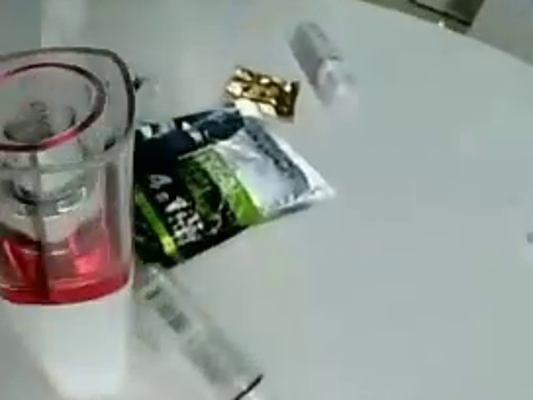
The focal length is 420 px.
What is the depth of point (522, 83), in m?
0.60
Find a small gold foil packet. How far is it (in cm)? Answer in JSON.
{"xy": [261, 95], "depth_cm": 36.2}
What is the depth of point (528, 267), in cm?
30.8
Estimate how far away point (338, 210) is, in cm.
29.6
